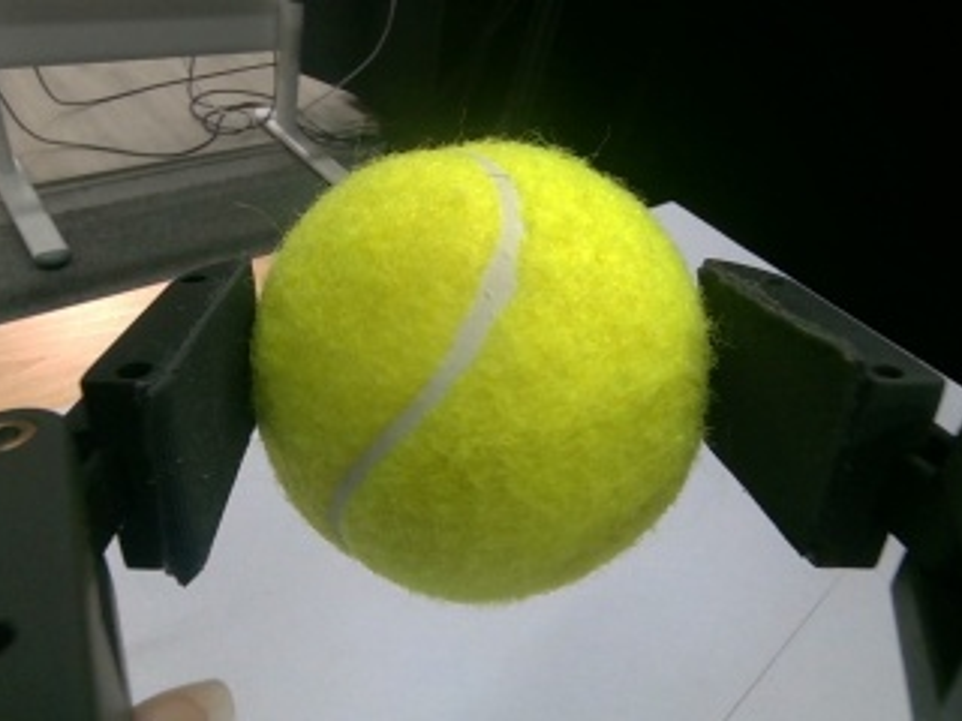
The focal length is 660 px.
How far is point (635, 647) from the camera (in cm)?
29.7
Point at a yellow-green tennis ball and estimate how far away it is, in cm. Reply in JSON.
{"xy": [479, 346], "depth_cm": 6.9}
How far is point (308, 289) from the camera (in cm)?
7.8
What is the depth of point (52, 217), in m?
1.521
